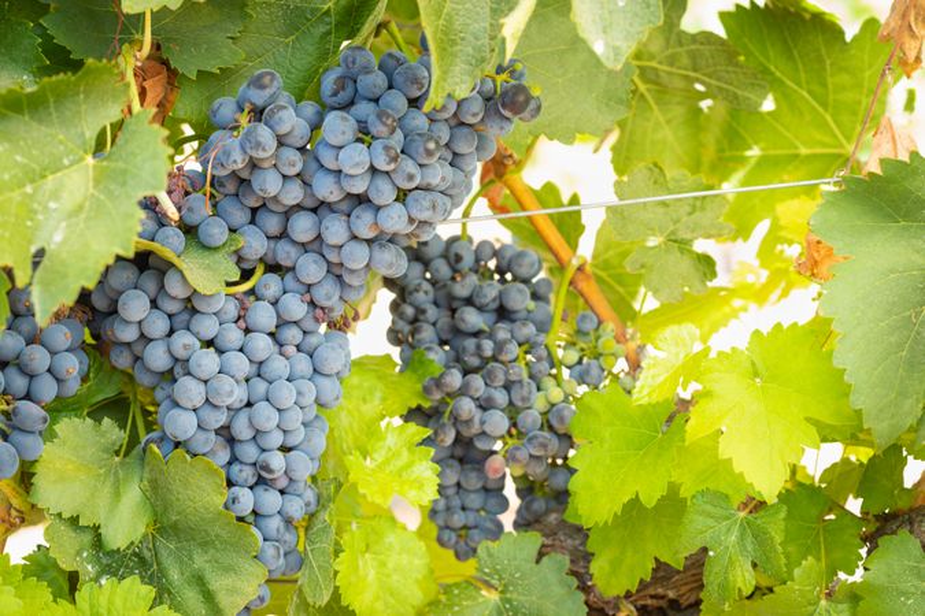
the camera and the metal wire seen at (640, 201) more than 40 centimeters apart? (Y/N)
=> Y
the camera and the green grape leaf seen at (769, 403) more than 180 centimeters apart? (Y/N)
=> N
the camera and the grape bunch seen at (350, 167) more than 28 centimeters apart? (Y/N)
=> Y
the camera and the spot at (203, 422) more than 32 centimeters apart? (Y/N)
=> Y
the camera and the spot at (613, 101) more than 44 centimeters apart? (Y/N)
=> Y
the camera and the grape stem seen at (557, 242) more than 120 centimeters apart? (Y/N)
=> N
